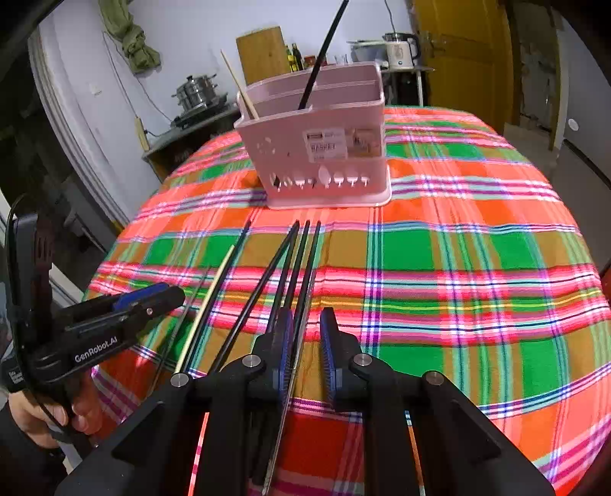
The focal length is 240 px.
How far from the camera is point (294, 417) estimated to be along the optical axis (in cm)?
12.7

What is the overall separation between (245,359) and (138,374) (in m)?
0.188

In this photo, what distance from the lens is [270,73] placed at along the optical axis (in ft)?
4.027

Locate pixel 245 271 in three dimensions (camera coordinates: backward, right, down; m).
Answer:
(-0.223, -0.056, 0.014)

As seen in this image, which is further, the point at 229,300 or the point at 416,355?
the point at 229,300

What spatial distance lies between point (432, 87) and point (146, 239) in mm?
1676

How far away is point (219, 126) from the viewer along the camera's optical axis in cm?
120.1

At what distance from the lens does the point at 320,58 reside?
0.133m

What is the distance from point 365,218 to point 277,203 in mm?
106

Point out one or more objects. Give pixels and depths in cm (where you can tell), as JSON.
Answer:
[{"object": "pink basket", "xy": [317, 152], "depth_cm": 21.0}, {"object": "black cable", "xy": [15, 336]}]

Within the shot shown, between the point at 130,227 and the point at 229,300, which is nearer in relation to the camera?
the point at 229,300

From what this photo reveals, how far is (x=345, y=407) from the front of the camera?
0.214 feet

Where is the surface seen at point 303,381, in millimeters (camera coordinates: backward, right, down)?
(-143, 0, 85)

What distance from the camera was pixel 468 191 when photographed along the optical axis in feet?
0.694

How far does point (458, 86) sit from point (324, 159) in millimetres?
1676

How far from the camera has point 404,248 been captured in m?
0.191

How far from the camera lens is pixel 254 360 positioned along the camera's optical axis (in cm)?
7.8

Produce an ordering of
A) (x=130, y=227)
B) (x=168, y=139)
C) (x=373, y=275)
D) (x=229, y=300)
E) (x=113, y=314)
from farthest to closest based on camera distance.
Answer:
(x=168, y=139) → (x=130, y=227) → (x=229, y=300) → (x=373, y=275) → (x=113, y=314)
